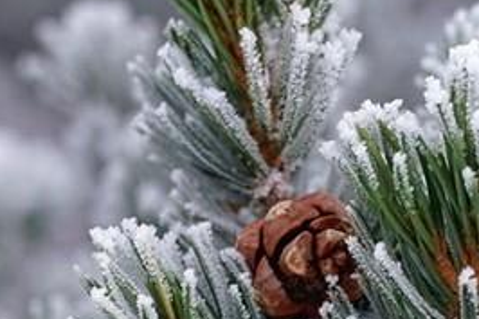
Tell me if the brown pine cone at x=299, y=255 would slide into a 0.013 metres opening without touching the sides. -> No
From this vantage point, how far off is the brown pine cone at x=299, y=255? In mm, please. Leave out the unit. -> 502
